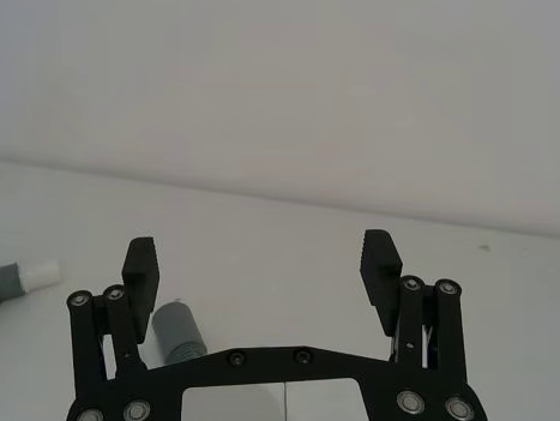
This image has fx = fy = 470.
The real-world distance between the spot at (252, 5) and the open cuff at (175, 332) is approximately 27.3 centimetres.
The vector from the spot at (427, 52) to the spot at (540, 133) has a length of 11.9 centimetres.
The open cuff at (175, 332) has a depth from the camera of 29.2 centimetres.
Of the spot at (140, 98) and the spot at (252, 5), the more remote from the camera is the spot at (140, 98).
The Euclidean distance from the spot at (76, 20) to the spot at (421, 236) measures 38.2 centimetres.
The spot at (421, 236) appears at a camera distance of 44.5 centimetres.
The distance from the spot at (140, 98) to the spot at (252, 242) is 18.3 centimetres.
